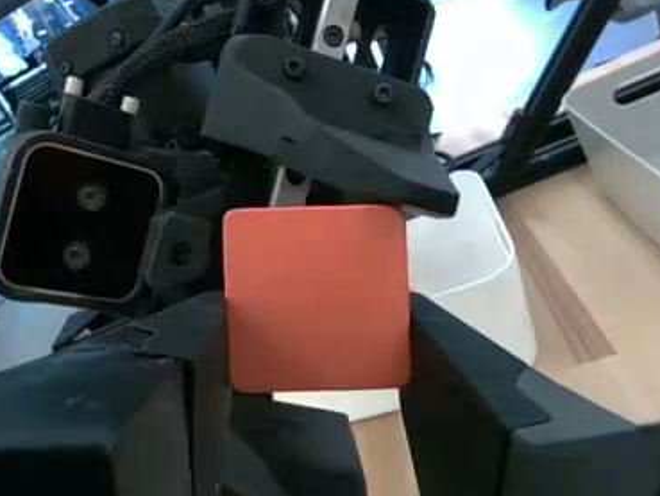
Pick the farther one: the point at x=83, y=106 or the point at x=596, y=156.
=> The point at x=596, y=156.
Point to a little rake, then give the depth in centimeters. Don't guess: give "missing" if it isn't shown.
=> missing
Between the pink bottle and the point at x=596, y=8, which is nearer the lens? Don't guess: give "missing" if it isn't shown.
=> missing
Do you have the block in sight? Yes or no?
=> Yes.
